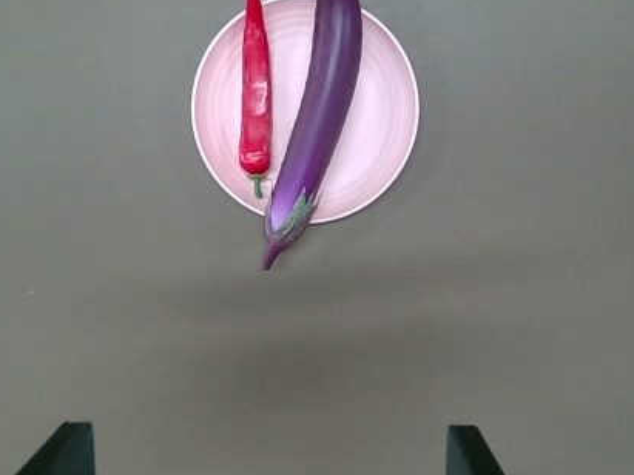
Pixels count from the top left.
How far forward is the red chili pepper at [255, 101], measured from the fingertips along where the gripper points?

36.0 cm

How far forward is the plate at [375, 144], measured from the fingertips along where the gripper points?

37.6 cm

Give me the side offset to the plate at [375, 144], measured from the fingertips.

6.8 cm right

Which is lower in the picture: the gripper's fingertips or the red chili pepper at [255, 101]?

The gripper's fingertips

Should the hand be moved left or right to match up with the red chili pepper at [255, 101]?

Left

